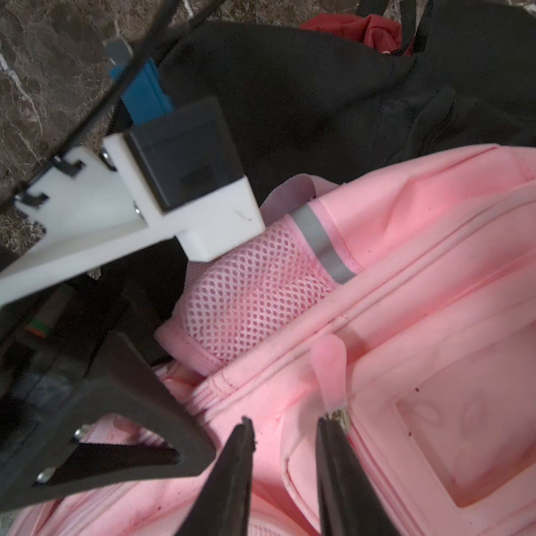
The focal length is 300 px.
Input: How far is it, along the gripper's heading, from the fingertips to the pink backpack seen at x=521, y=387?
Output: 0.044 meters
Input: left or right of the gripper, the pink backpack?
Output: right
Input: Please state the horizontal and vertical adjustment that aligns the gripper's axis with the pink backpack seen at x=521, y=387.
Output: right 0.113 meters; down 0.026 meters
